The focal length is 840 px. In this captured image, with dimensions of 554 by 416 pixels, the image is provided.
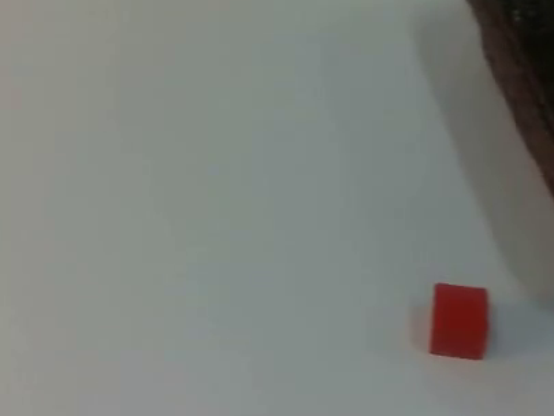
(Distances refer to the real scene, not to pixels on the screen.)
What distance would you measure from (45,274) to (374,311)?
0.651 ft

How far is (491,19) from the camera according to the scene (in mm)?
546

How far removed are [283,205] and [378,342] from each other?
120 mm

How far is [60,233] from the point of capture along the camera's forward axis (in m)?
0.533

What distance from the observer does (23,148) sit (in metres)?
0.589

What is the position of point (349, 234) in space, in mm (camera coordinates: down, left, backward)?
(17, -45, -521)

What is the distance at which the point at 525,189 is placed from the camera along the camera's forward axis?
541 mm

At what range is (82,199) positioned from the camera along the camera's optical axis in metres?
0.553

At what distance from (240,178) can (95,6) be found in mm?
239

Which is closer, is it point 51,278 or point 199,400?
point 199,400

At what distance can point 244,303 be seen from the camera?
488 mm

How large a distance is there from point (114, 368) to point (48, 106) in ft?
0.782

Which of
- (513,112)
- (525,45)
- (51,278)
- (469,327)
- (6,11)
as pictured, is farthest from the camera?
(6,11)

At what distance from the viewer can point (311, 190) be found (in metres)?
0.549

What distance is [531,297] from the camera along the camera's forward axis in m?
0.481

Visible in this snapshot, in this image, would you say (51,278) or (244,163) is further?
(244,163)

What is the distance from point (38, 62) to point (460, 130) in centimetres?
32.2

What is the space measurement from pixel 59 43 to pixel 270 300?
0.307 meters

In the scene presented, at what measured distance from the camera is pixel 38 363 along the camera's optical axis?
466 millimetres

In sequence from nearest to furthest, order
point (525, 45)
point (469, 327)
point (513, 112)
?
point (469, 327), point (513, 112), point (525, 45)

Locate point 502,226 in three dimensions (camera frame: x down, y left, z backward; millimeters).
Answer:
(12, -141, -520)

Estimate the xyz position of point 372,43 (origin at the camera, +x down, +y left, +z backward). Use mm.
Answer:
(-127, -74, -656)

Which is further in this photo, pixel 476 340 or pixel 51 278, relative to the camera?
pixel 51 278
